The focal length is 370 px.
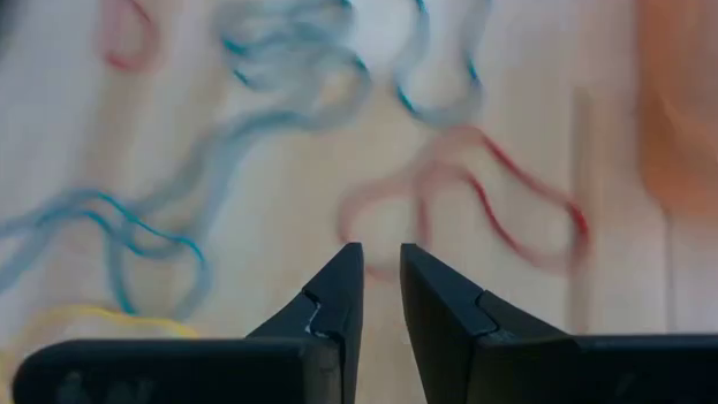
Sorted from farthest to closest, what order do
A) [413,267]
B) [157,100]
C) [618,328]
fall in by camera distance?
[157,100] > [618,328] > [413,267]

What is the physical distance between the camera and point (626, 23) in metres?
0.202

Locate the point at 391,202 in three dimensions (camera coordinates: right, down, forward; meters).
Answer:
(0.015, 0.000, 0.181)

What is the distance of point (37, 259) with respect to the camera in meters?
0.177

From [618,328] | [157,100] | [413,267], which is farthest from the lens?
[157,100]

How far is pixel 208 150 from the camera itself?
18.9cm

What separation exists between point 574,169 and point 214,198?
0.176 meters

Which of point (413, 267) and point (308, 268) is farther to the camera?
point (308, 268)

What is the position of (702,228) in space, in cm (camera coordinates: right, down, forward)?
(15.9, 1.2, 17.4)

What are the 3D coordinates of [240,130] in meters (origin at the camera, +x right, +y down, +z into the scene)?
(-0.061, -0.037, 0.192)

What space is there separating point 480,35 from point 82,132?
0.218 m

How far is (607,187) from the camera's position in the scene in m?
0.180

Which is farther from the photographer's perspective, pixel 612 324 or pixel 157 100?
pixel 157 100

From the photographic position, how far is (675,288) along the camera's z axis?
0.552 ft

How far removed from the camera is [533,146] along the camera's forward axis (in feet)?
0.611

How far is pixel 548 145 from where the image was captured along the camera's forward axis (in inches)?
7.33

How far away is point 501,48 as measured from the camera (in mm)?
200

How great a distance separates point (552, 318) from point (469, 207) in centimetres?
6.0

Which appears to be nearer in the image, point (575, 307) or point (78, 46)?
point (575, 307)

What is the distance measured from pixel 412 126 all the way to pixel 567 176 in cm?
7.9

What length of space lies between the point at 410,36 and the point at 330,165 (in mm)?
85

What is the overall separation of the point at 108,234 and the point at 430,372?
0.169 metres

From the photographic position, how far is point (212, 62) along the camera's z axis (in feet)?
0.661
